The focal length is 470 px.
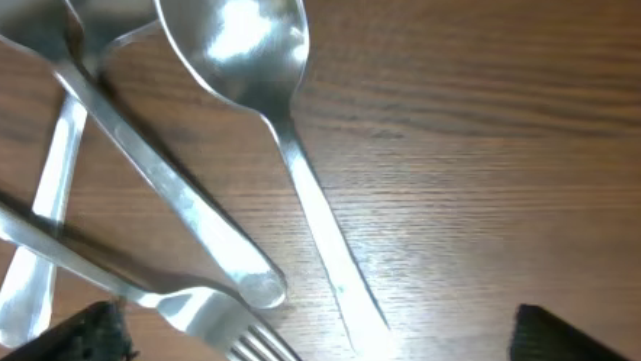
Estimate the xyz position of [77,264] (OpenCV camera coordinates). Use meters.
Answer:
(-0.092, 0.032, 0.178)

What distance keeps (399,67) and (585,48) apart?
0.072 metres

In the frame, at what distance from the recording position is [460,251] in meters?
0.205

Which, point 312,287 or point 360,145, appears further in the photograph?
point 312,287

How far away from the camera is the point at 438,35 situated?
6.40 inches

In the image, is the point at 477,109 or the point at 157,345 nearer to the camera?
the point at 477,109

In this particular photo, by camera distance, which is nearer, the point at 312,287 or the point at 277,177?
the point at 277,177

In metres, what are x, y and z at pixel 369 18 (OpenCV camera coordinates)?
(0.016, -0.055, 0.156)

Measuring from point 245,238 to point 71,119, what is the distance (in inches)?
2.97

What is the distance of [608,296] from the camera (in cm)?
23.1

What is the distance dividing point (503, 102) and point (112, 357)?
153 mm

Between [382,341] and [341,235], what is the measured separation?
6.2cm

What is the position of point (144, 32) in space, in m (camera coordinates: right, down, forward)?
(-0.056, -0.047, 0.147)

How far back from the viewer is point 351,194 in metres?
0.184

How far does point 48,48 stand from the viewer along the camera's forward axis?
14.4cm

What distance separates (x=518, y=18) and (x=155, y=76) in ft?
0.419

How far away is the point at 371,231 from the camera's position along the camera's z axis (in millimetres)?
193

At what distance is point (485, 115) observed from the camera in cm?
17.9

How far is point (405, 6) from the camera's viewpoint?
157mm

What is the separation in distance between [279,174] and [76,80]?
75 mm

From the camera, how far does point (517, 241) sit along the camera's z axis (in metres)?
0.208
